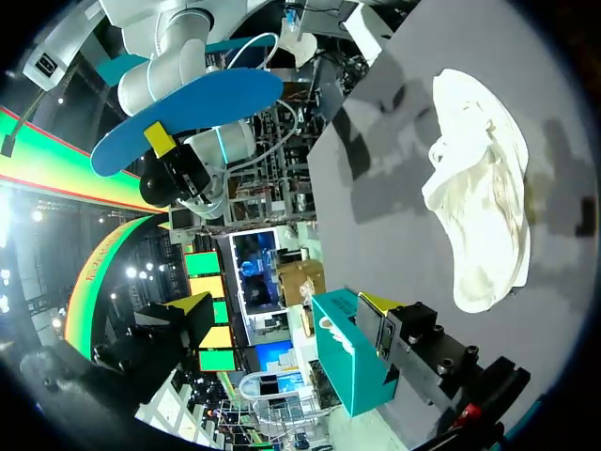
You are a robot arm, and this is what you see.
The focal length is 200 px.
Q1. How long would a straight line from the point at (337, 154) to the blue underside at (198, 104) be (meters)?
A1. Straight line: 0.530 meters.

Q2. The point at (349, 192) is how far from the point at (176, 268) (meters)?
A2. Straight line: 7.047 meters.

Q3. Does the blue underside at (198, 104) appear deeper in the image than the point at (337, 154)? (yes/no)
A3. no

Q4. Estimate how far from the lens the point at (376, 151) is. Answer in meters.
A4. Roughly 0.417 meters.

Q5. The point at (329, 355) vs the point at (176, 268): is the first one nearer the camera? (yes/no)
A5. yes

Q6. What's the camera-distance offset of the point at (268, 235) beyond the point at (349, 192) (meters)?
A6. 5.610 meters more distance.

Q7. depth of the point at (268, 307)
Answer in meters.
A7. That's 6.112 meters.

